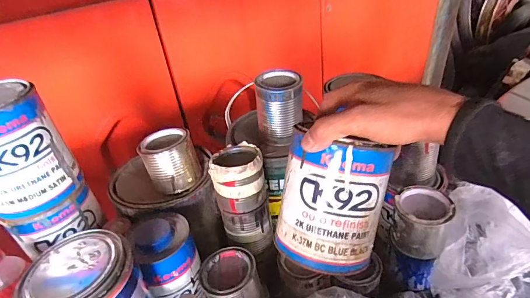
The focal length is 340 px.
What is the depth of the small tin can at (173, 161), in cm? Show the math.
Edge pixels: (158, 130), (181, 192)
True size ≈ 9.6 cm
Size in pixels = sqrt((181 - 158)^2 + (192 - 130)^2) = 66 px
Distance from the camera = focal length * true size / size in pixels = 340 * 9.6 / 66 = 49.5 cm
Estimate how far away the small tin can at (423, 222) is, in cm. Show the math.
Edge pixels: (423, 186), (423, 260)
True size ≈ 10.0 cm
Size in pixels = 260 - 186 = 74 px
Distance from the camera = focal length * true size / size in pixels = 340 * 10.0 / 74 = 45.9 cm
